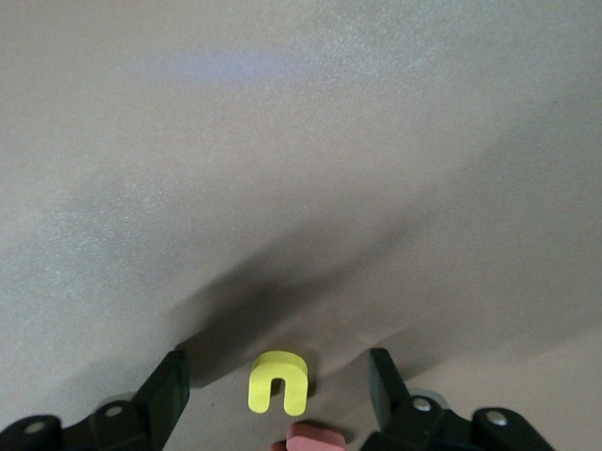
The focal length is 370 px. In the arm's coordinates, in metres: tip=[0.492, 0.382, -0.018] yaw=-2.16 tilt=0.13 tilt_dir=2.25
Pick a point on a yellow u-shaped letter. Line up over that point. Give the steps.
Yellow u-shaped letter: at (273, 365)
Going straight down, the gripper lands at: (279, 359)
Error right in the picture ≈ 0.000 m
Error up in the picture ≈ 0.011 m
Picture right, in the arm's axes = (cos(yaw), sin(yaw)) = (cos(-2.16), sin(-2.16)) = (-0.556, -0.831)
Picture up, in the arm's axes = (-sin(yaw), cos(yaw)) = (0.831, -0.556)
Move = error right × picture right + error up × picture up = 0.000 × (-0.556, -0.831) + 0.011 × (0.831, -0.556) = (0.009, -0.006) m
Goal = tip + move = (0.492, 0.382) + (0.009, -0.006) = (0.501, 0.376) m
Length of the move = √(0.009² + (-0.006)²) = 0.011 m
Lined up before the move (within 0.02 m)? 0.011 < 0.02, so yes
